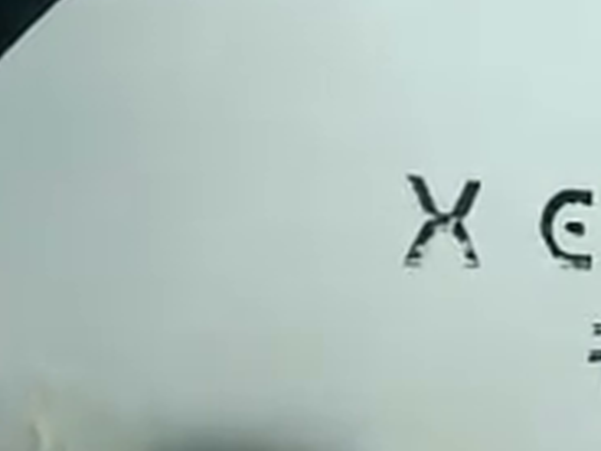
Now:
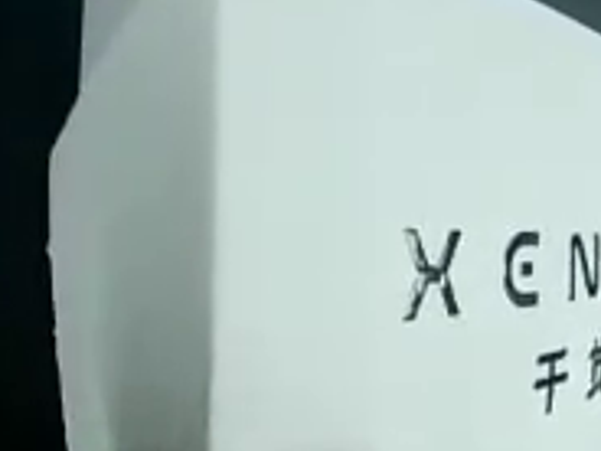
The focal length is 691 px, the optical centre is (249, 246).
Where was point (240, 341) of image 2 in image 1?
[247, 243]
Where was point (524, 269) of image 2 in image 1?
[571, 229]
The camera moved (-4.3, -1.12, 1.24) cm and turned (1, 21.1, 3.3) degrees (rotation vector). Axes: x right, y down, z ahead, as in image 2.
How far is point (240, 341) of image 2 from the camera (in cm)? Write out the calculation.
Same point in image 1: (247, 243)
Lens distortion: small
Without the rotation = (247, 243) rotated by (-1, -21.1, -3.3) degrees = (-20, 263)
Shift in x = -20 − 240 = -260 px
Pixels from centre = -20 − 249 = -269 px
Depth = (focal length × move right − pixels from centre × move ahead) ÷ shift = (691 × (-4.3) − (-269) × 1.24) ÷ (-260) = (-2971.3 − (-333.56)) ÷ (-260) = -2637.74 ÷ (-260) = 10.1 cm
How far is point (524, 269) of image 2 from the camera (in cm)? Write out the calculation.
Same point in image 1: (571, 229)
Lens distortion: too large to triangulate
Estimated depth ≈ 14.3 cm
